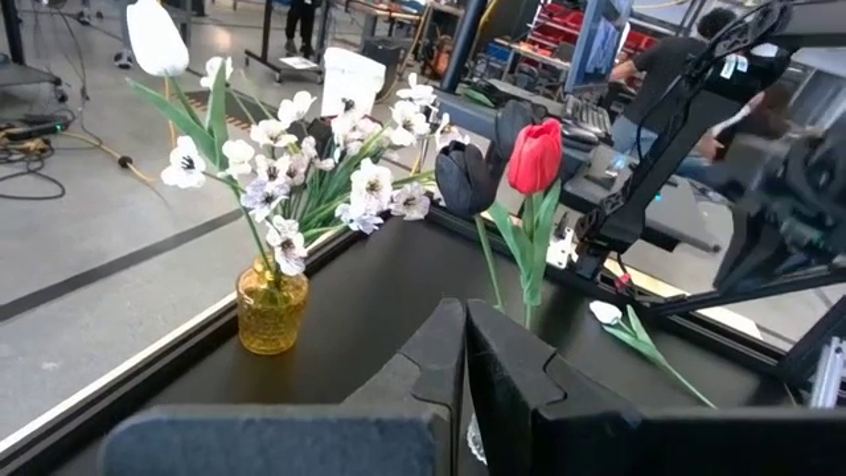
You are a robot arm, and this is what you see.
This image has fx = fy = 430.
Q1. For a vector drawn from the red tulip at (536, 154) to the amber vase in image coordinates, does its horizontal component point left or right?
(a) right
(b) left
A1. b

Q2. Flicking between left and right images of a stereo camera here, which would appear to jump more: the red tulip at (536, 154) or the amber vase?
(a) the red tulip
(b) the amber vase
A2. a

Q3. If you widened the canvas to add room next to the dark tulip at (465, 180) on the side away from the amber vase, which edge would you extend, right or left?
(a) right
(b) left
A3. a

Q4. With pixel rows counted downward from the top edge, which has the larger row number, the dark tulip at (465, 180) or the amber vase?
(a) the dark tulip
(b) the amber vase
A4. b

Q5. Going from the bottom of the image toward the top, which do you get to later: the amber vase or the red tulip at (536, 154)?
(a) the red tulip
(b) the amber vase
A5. a

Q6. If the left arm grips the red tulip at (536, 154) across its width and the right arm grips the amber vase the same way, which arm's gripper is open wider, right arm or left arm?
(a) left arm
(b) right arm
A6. b

